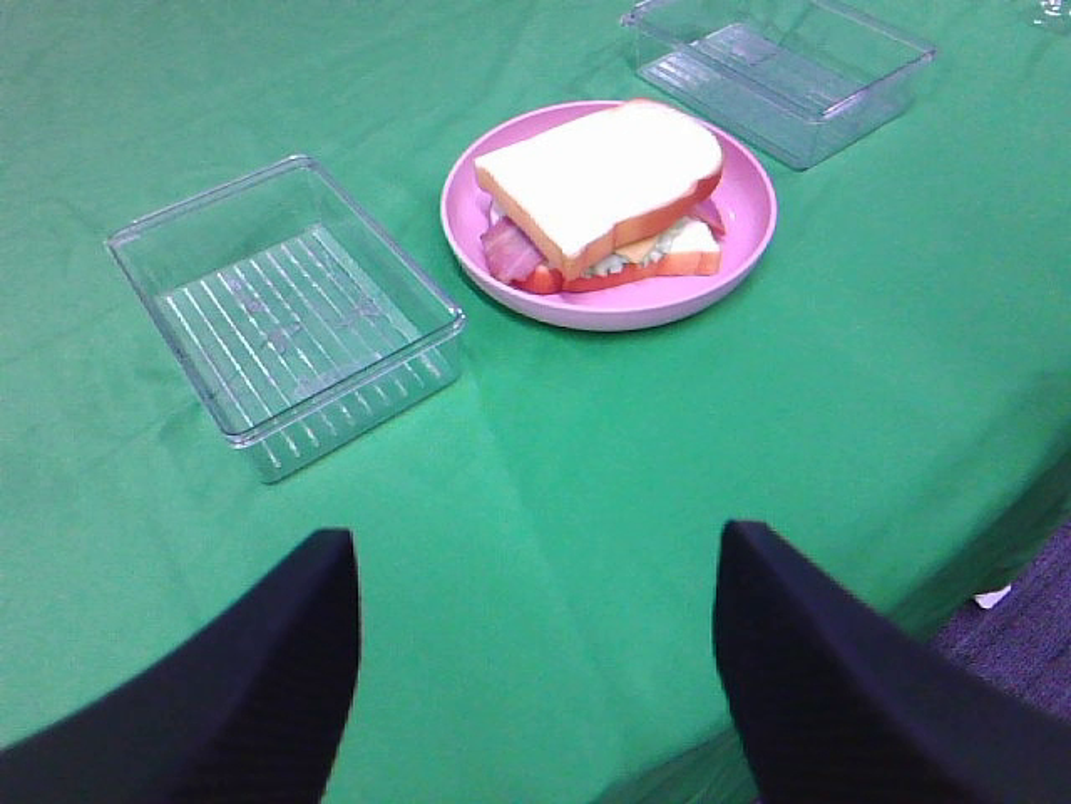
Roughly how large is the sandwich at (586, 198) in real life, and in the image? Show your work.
Physical size ≈ 14.3 cm
Endpoints: (490, 212), (718, 180)
Size in pixels = √((718 − 490)² + (212 − 180)²) = 230 px
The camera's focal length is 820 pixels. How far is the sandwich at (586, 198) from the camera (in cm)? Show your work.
Distance = focal length × physical size / size in pixels = 820 × 14.3 / 230 = 51.0 cm
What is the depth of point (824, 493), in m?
0.417
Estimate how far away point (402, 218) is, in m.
0.565
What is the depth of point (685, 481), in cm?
42.3
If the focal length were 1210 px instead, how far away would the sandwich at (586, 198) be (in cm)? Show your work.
Distance = focal length × physical size / size in pixels = 1210 × 14.3 / 230 = 75.2 cm
